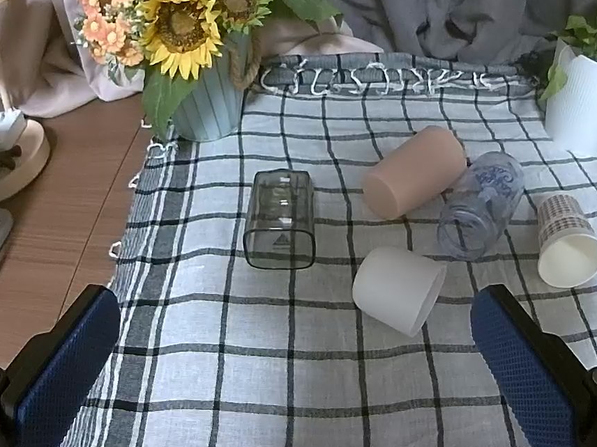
**Question:** The sunflower pot near (201,105) would end up on which side, right or left, if the picture were turned through 360°?
**Answer:** left

**Question:** Swinging the camera left or right: which one points it more at the pink cup near (413,171)?
**Answer:** right

**Question:** Along the image's horizontal, which way should someone push the white cup near (397,289) to move it toward the patterned paper cup near (568,242), right or left?
**Answer:** right

**Question:** Were the white cup near (397,289) exchanged with an item placed at the very middle of the picture, in which direction, left or right, would the item be carried?
**Answer:** right

